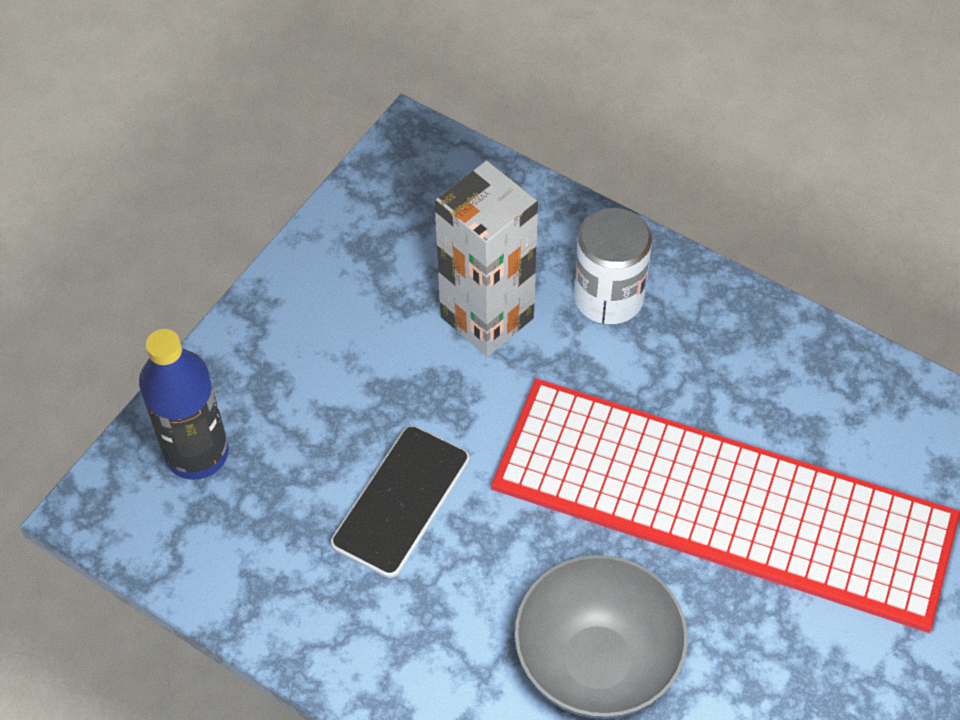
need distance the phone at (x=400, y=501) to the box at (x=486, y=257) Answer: roughly 0.25 m
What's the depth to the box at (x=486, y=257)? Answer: roughly 1.59 m
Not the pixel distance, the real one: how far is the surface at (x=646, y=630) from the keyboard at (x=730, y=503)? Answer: roughly 0.16 m
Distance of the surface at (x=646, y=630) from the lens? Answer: roughly 1.56 m
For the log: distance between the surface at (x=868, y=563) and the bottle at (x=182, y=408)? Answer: roughly 0.66 m
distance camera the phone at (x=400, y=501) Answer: roughly 1.64 m
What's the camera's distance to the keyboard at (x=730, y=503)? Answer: roughly 1.63 m
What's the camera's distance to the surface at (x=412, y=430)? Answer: roughly 1.68 m
